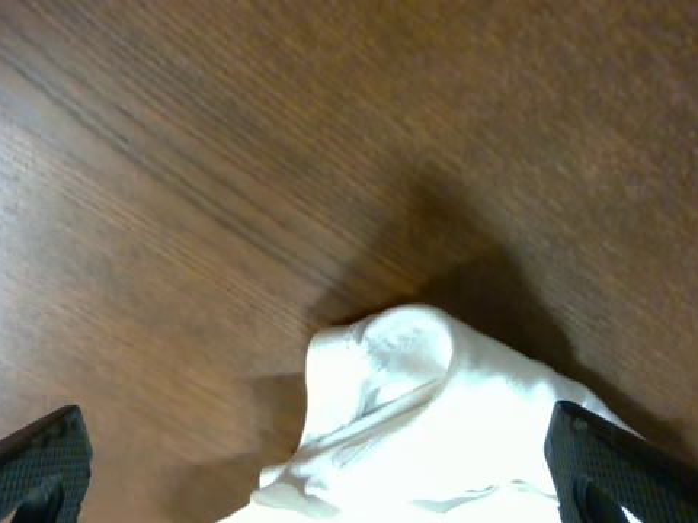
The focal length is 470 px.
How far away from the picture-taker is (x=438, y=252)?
15.4cm

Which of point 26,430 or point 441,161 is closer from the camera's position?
point 26,430

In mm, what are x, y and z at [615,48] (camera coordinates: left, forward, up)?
(-69, 126, 56)

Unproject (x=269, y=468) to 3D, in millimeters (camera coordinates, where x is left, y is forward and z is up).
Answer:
(34, 198, -88)

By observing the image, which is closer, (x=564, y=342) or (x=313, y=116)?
(x=313, y=116)

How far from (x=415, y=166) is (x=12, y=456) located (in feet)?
0.39

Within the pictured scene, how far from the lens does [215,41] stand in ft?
0.42

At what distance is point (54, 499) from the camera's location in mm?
81

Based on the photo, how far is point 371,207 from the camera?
0.485ft

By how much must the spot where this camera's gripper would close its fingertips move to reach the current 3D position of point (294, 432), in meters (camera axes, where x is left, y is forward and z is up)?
(0.016, 0.098, -0.036)

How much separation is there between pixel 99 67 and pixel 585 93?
5.38 inches

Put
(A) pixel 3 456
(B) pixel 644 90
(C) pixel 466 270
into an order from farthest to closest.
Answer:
(C) pixel 466 270, (B) pixel 644 90, (A) pixel 3 456

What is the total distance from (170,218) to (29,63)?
0.06 meters

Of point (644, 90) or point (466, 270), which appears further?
point (466, 270)

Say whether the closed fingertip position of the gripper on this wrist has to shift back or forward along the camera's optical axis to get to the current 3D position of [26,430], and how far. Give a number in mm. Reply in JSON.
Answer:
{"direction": "back", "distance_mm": 17}

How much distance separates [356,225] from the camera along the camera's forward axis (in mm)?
151

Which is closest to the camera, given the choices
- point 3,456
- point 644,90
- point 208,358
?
point 3,456

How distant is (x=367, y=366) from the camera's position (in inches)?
6.33

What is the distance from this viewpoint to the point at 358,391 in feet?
0.54

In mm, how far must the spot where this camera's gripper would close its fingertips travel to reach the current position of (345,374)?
70

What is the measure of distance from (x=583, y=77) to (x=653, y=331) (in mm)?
91

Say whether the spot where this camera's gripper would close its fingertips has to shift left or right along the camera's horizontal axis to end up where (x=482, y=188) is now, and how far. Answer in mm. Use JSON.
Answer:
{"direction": "right", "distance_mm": 46}

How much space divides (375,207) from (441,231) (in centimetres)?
2.2

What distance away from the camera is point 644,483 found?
0.07m

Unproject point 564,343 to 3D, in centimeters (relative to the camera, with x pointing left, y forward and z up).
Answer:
(-7.5, 16.8, -2.9)

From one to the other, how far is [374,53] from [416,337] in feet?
0.28

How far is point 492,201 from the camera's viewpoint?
14.6cm
